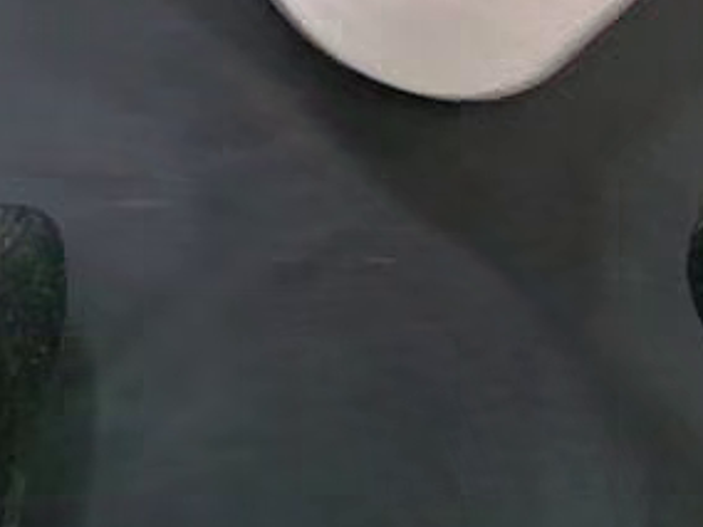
<question>What's the z-distance of pixel (253, 399) from the camera? (in m)</question>
<answer>0.121 metres</answer>
<question>In this picture, how far from the camera is pixel (459, 399)? (in m)</question>
<answer>0.131 metres</answer>
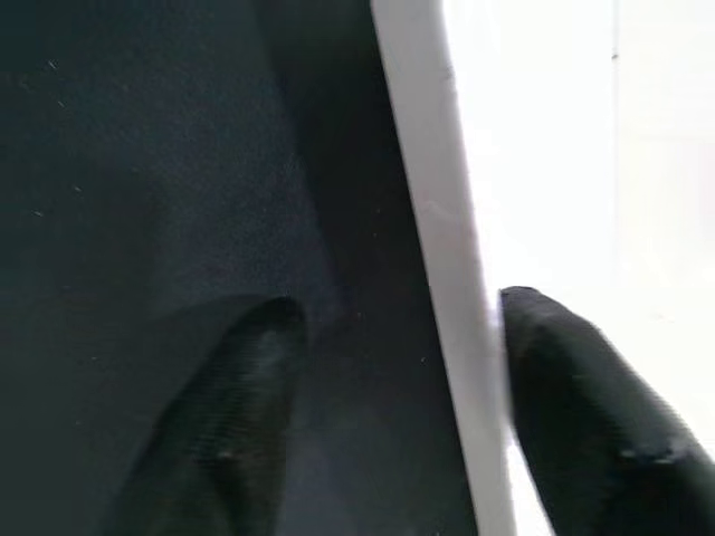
<question>What's the z-distance of pixel (255, 352) from the camera? (in m)</question>
<answer>0.071 metres</answer>
<question>In this picture, how far from the camera is pixel (552, 422)? (in m)</question>
<answer>0.070 metres</answer>
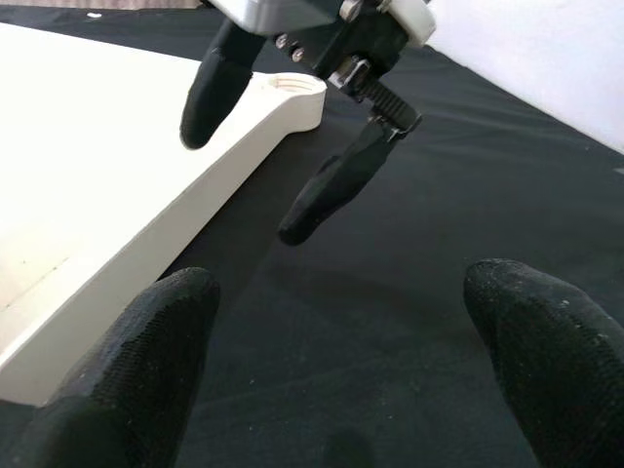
<question>What's the z-distance of pixel (460, 206) from the camera? (in m)</question>
<answer>0.300 metres</answer>
<question>In this picture, how far from the camera is pixel (486, 98)? (in m)</question>
<answer>0.491 metres</answer>
